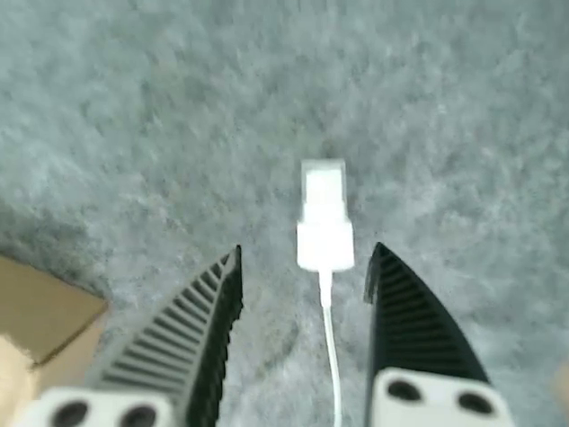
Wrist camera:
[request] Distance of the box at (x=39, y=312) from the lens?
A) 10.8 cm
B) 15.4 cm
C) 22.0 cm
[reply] B)
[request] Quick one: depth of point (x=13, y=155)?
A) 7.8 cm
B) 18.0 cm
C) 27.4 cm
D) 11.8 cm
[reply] B)
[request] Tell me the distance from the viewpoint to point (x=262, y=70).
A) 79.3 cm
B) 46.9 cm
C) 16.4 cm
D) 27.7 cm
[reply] C)
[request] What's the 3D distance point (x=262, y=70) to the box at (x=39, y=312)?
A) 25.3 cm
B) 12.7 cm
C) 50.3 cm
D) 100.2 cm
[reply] B)
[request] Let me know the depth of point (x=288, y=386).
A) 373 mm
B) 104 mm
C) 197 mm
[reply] C)
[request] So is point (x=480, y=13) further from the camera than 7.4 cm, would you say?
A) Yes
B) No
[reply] A)
